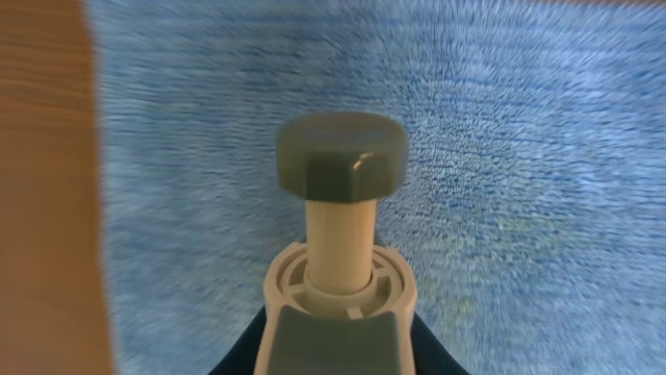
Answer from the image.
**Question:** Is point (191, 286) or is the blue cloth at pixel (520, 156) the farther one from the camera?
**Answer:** Point (191, 286)

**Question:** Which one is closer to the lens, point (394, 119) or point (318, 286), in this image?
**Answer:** Point (318, 286)

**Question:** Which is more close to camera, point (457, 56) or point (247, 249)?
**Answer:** Point (457, 56)

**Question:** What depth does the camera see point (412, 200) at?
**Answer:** ~15.8 cm

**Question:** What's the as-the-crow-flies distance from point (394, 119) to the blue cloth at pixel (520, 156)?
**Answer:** ~5.7 cm

